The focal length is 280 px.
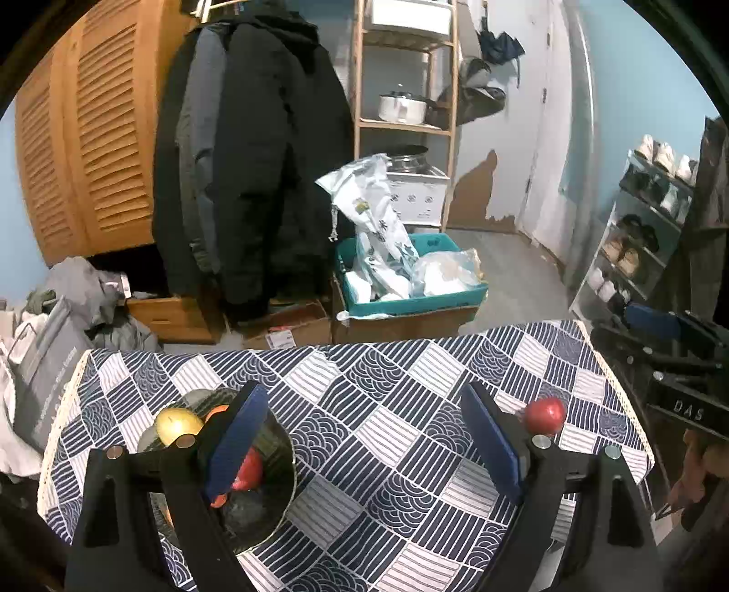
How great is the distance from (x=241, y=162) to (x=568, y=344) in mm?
783

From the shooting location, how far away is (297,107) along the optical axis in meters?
0.49

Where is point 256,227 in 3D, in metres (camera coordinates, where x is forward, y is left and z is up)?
(0.570, 0.234, 0.175)

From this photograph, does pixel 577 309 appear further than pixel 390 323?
Yes

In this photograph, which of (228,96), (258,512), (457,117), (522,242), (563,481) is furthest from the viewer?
(522,242)

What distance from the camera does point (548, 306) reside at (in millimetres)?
1200

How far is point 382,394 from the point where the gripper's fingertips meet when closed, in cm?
29.8

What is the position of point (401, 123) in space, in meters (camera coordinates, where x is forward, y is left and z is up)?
(0.681, -0.114, 0.533)

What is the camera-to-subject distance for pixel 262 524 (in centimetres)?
25.2

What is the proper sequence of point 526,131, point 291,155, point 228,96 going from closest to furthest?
point 228,96
point 291,155
point 526,131

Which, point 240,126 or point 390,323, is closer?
point 240,126

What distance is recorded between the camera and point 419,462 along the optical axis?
13.10 inches

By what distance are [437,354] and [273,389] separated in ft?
0.90

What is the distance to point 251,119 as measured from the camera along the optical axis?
0.44 metres

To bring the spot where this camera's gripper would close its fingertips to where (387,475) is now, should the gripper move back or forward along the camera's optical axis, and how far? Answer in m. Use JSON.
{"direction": "forward", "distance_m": 0.181}

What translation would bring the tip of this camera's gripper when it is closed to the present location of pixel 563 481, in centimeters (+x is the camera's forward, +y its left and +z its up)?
(-7.9, -5.6, -1.4)

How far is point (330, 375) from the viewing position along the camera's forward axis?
15.84 inches

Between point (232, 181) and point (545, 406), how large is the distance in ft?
2.23

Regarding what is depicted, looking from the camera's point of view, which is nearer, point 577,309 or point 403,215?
point 403,215

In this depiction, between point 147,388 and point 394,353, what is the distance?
17.66 inches

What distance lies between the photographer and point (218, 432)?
7.5 centimetres

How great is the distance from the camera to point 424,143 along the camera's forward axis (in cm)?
95.3

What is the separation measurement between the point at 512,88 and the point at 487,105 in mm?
993

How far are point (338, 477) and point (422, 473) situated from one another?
114mm

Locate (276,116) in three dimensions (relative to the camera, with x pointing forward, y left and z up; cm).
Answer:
(47.0, 18.1, 40.2)

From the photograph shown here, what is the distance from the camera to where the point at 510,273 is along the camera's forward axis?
140.5cm

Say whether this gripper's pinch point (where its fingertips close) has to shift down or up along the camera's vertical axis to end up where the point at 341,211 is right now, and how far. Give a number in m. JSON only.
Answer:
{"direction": "up", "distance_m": 0.234}
